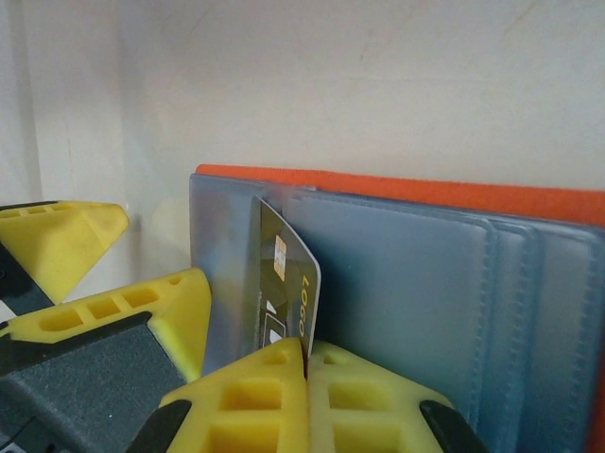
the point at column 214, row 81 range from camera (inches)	5.6
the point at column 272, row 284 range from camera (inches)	4.4
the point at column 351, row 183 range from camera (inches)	3.8
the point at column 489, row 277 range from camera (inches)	2.5
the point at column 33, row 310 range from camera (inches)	7.7
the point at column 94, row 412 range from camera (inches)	4.1
